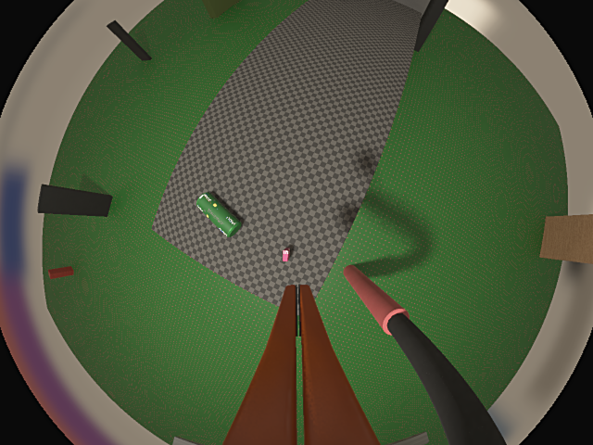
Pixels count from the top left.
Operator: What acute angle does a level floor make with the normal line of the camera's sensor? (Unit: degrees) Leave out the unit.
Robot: 87
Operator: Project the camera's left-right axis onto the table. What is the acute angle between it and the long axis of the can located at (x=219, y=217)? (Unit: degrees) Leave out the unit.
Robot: 41
